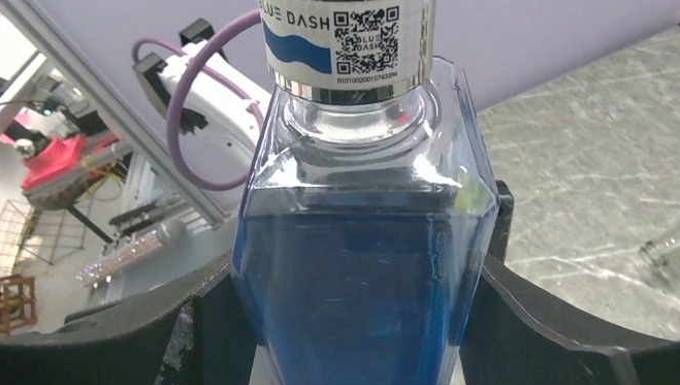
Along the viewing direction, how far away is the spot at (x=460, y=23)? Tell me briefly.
Maybe 0.755m.
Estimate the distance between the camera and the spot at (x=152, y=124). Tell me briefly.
I'd say 0.759m.
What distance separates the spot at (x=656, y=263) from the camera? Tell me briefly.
About 0.482m from the camera.
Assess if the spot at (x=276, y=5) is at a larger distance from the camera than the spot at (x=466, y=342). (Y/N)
N
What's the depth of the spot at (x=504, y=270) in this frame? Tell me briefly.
Looks like 0.106m.
